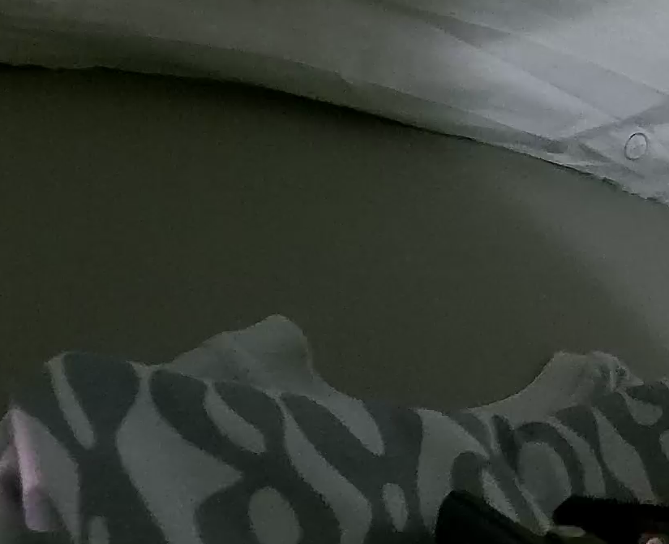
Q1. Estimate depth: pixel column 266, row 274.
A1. 0.255 m.

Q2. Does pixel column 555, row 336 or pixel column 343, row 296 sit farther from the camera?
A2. Pixel column 555, row 336.

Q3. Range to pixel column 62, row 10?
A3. 0.262 m.

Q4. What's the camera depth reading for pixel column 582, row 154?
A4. 0.474 m.

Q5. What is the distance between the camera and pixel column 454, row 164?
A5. 0.402 m.

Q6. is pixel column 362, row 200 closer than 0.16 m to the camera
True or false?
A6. False.

